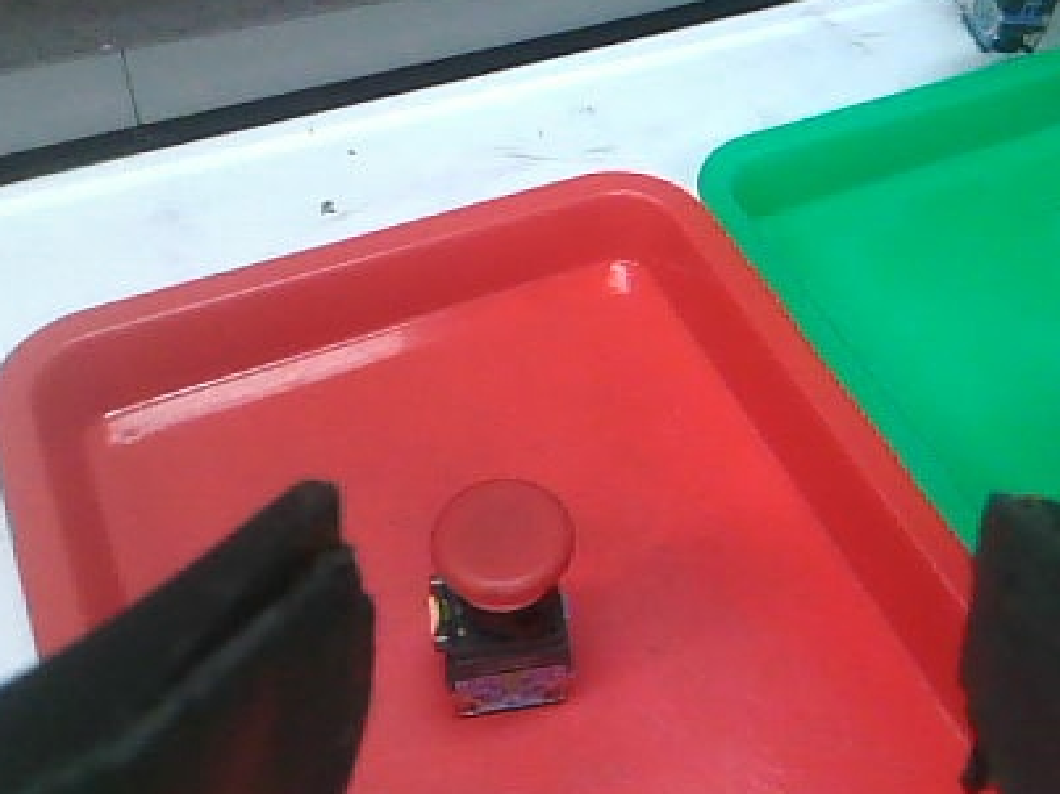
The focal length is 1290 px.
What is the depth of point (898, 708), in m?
0.401
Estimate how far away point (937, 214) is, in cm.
56.8
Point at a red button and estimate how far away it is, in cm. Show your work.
Position in the image: (506, 532)
Edge pixels: (455, 591), (551, 494)
Apparent size = sqrt((551 - 455)^2 + (591 - 494)^2) = 136 px
Real size: about 3.6 cm
Distance from the camera = focal length * real size / apparent size = 1290 * 3.6 / 136 = 34.1 cm
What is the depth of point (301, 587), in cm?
9.4
